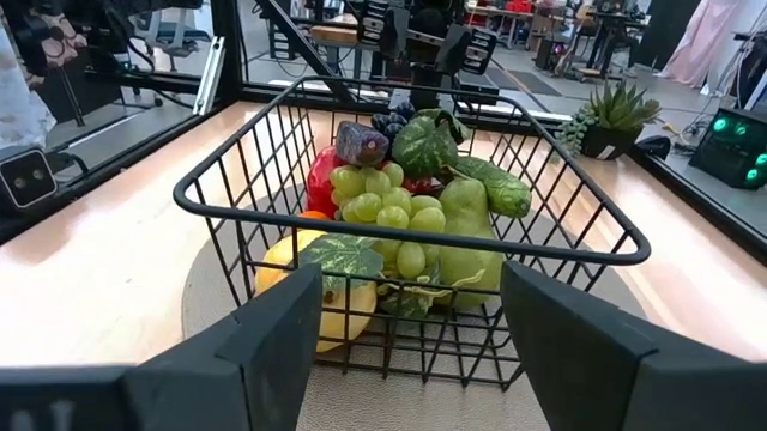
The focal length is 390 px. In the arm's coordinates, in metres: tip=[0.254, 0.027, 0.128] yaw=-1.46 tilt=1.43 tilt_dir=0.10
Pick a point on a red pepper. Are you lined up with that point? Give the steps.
Red pepper: at (320, 204)
Where the gripper would land if lowered vertically: below the picture
Error right in the picture: about -0.056 m
Error up in the picture: about 0.212 m
Picture right, in the arm's axes = (cos(yaw), sin(yaw)) = (cos(-1.46), sin(-1.46)) = (0.111, -0.994)
Picture up, in the arm's axes = (-sin(yaw), cos(yaw)) = (0.994, 0.111)
Move = error right * picture right + error up * picture up = -0.056 * (0.111, -0.994) + 0.212 * (0.994, 0.111) = (0.205, 0.079) m
New position = tip + move = (0.254, 0.027) + (0.205, 0.079) = (0.459, 0.106) m
Distance to move = sqrt(0.205^2 + 0.079^2) = 0.220 m
Lined up (within 0.02 m)? 0.220 >= 0.02, so no
